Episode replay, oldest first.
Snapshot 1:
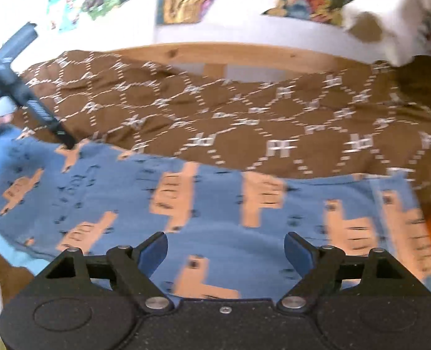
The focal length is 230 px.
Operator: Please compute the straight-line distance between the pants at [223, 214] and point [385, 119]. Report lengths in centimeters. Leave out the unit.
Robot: 24.2
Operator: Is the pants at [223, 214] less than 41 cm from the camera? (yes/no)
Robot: Yes
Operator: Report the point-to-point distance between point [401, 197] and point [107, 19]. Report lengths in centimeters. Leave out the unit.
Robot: 83.7
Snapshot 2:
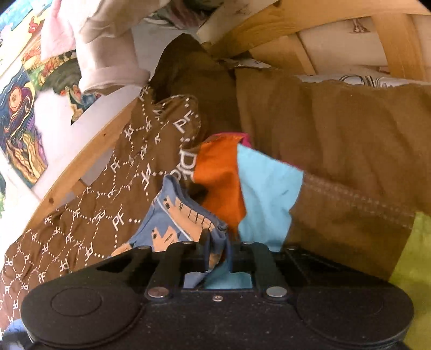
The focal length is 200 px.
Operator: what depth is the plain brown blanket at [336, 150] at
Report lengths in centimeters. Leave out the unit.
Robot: 9.2
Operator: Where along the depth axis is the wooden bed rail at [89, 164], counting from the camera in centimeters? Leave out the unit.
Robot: 49.6
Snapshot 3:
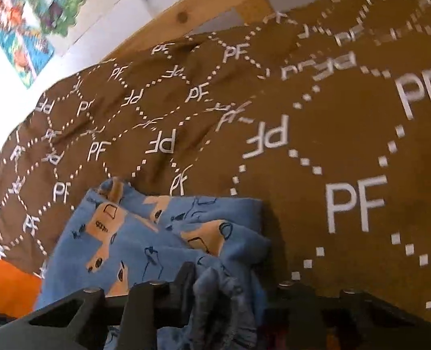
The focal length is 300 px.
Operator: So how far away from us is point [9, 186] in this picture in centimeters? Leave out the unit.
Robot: 38.0
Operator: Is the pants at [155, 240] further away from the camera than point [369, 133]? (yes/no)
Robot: Yes
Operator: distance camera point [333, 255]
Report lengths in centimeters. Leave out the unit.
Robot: 13.2
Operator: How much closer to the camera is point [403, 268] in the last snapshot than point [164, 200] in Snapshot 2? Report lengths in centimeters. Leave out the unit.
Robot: 11.1
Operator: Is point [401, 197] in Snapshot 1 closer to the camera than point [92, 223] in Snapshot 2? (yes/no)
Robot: Yes
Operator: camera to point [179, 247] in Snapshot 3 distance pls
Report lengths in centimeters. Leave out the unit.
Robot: 16.3
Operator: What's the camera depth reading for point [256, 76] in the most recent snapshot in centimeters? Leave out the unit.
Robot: 33.5
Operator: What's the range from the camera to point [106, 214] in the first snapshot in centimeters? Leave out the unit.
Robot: 23.4
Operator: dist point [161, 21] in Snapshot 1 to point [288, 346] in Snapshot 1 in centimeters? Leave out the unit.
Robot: 70.4
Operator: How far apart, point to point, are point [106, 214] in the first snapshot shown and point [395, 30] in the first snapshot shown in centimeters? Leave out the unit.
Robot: 40.6
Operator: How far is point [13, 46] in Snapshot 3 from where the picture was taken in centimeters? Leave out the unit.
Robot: 71.7
